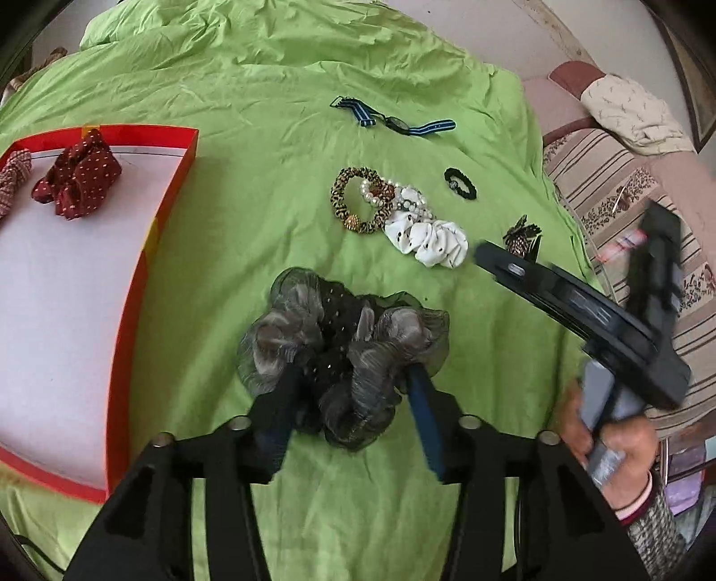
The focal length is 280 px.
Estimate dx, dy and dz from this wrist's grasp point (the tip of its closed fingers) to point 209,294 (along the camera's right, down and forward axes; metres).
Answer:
(-0.087, -0.037, 0.017)

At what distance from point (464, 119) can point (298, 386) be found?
563 mm

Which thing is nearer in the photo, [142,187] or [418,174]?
[142,187]

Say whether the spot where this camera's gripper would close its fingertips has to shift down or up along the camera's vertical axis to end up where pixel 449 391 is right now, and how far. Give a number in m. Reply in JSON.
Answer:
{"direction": "down", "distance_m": 0.032}

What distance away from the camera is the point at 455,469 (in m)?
0.060

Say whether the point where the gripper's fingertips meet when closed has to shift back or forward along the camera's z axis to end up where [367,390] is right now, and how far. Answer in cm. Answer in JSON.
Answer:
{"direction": "back", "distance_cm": 3.1}

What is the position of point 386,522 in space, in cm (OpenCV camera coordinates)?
(1.8, 13.0, 12.0)

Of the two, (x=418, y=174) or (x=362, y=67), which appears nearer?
(x=418, y=174)

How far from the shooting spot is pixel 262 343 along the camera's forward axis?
0.119 meters

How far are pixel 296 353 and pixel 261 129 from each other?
251 millimetres

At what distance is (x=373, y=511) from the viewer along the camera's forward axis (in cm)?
12.1

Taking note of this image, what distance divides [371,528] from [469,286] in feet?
0.729

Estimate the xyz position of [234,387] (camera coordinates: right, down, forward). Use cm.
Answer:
(-6.3, 4.6, 12.9)

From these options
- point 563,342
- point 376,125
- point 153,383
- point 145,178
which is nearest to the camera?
point 153,383

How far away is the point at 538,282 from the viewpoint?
12.8cm

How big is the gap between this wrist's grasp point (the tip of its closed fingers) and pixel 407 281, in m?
0.112

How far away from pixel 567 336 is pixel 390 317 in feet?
1.076

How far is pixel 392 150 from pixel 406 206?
0.140 meters

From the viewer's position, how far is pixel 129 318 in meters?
0.103

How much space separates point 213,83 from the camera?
0.256 m

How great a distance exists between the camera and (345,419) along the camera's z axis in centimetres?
10.1

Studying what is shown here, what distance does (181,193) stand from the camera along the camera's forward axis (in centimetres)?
17.0

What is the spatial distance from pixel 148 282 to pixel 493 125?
1.947 feet

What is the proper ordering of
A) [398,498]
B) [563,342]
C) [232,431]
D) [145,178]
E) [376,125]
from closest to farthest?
[232,431] < [398,498] < [145,178] < [563,342] < [376,125]

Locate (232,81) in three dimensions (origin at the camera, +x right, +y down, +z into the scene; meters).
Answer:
(-0.178, -0.313, 0.272)

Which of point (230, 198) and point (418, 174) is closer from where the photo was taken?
point (230, 198)

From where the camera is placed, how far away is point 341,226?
0.219 meters
